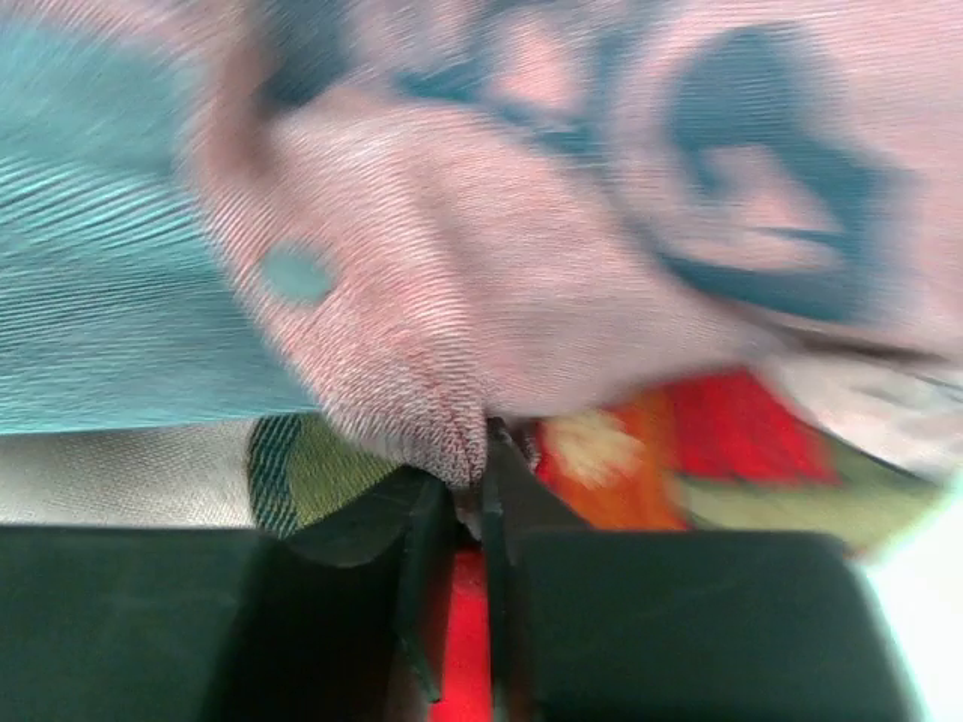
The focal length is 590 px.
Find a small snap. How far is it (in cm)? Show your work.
Position in the image: (292, 274)
Edges: (277, 293), (314, 256)
Apparent size = √((314 − 277)² + (293 − 256)²) = 52 px
True size ≈ 1.2 cm
Depth = focal length × true size / apparent size = 590 × 1.2 / 52 = 13.6 cm
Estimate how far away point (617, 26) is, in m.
0.158
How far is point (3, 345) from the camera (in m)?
0.146
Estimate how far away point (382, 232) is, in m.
0.139
